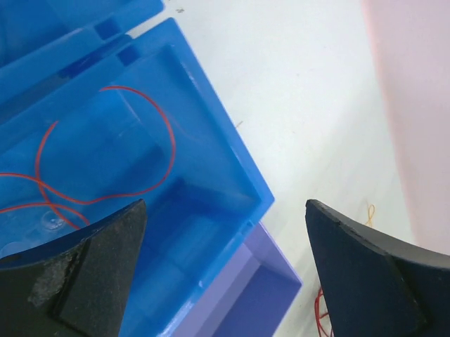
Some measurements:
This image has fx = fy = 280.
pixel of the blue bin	(211, 161)
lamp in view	no
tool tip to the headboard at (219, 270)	not found
